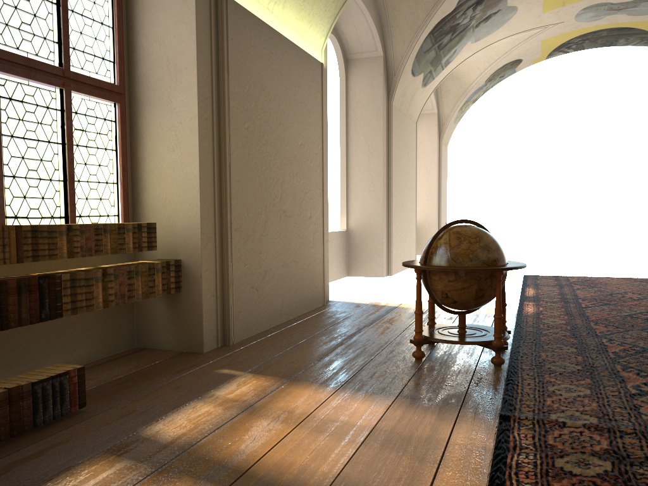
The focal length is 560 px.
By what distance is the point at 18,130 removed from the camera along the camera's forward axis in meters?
4.94

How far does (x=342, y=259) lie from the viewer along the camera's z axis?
1340 centimetres

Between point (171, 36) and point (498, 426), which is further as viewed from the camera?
point (171, 36)

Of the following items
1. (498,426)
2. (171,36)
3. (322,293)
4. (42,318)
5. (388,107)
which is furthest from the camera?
(388,107)

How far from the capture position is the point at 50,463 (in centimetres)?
342

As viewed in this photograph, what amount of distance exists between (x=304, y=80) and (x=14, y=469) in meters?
6.65

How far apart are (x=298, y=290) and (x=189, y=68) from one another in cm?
365

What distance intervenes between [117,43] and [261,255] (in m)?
2.93

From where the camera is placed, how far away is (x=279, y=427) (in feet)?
13.0

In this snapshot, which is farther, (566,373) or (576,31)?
(576,31)

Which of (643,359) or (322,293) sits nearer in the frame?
(643,359)

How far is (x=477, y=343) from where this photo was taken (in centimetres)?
554

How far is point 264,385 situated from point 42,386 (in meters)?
1.79

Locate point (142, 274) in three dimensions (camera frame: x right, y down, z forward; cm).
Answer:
(-180, 20, 558)

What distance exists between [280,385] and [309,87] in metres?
5.26

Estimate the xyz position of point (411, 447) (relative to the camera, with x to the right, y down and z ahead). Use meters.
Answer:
(0.56, 1.24, 3.61)

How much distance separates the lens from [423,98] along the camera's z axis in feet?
52.6

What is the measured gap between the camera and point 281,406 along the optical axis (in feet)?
14.4

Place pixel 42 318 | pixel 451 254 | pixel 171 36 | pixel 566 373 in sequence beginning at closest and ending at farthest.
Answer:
pixel 42 318, pixel 566 373, pixel 451 254, pixel 171 36

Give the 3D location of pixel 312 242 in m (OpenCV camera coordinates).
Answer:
(-0.18, -0.18, 8.91)

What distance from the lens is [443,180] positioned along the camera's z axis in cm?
2153

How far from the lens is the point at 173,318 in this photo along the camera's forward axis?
247 inches

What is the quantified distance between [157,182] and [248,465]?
3.79m
